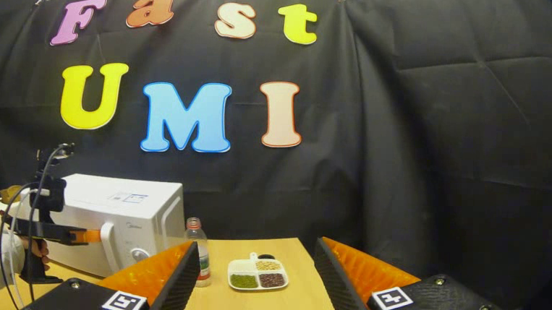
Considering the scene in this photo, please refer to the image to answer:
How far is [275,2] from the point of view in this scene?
870mm

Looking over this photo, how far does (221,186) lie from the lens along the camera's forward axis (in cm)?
87.4

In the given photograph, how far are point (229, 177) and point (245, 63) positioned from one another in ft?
1.712

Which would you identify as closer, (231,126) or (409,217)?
(409,217)

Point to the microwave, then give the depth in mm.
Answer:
(130,211), 394 mm

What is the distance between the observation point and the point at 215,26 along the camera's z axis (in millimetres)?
813

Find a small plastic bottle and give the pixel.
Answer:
[201,240]

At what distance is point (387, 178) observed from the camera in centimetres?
68.6

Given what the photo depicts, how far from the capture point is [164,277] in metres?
0.093

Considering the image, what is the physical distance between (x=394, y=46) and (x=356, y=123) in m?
0.367

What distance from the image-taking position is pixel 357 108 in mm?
856

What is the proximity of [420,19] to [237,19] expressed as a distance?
73.2cm

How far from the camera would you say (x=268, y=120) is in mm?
901

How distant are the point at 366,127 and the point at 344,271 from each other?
0.753m

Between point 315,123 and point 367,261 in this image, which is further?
point 315,123

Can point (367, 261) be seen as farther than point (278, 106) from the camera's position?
No

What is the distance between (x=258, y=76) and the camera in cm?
87.9

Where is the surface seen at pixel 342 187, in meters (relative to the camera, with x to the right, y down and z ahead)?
(0.278, 0.154, 0.932)

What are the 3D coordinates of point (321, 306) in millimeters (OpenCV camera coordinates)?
(114, 392, 421)
